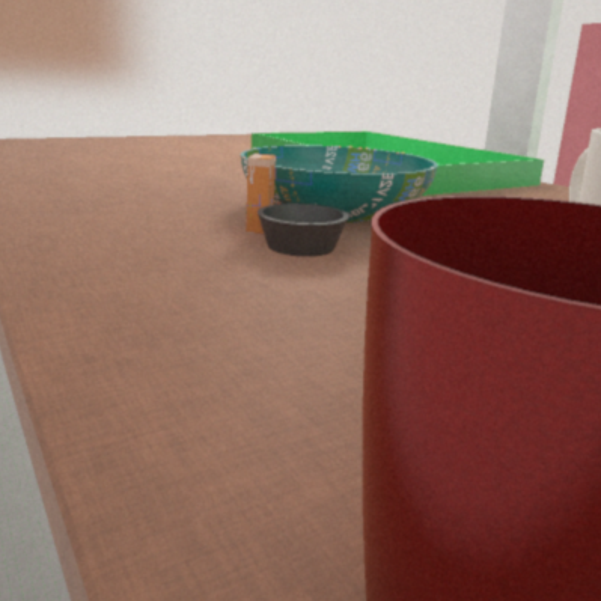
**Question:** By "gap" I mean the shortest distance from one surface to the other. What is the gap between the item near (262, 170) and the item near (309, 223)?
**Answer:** 6 mm.

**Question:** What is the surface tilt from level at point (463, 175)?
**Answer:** 90 degrees.

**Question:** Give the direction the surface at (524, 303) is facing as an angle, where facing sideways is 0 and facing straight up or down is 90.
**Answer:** 0 degrees.

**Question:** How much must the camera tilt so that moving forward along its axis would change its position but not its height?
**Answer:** 22 degrees.

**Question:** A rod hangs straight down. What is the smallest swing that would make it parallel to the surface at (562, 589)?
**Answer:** 4 degrees.

